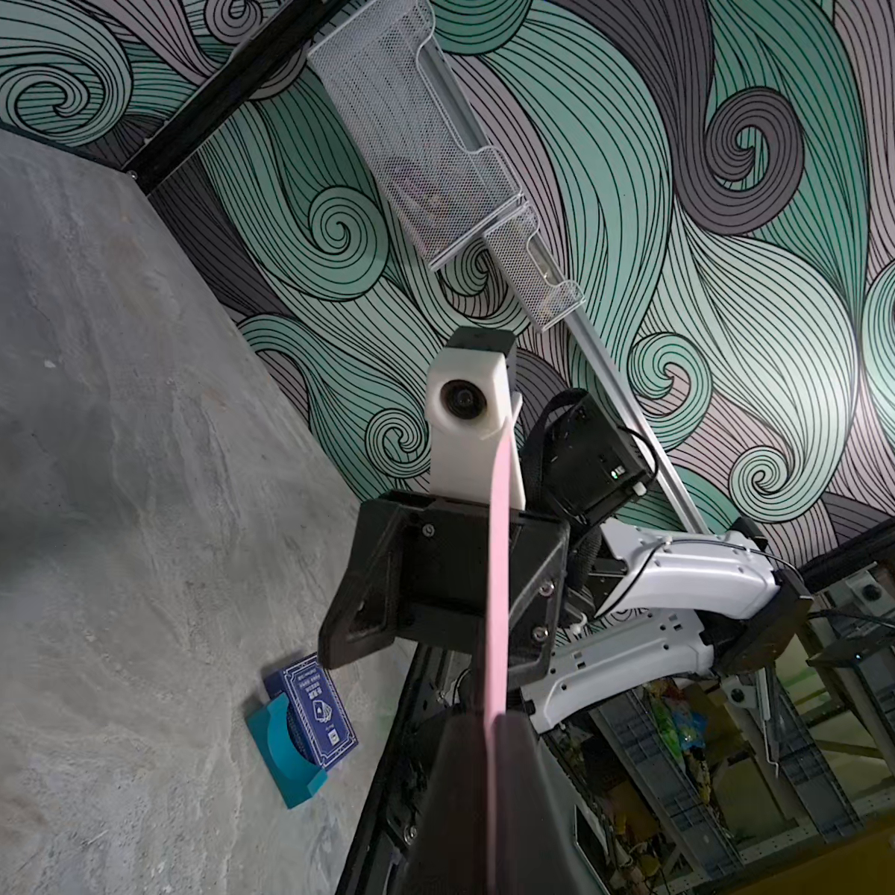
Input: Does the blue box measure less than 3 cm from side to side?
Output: no
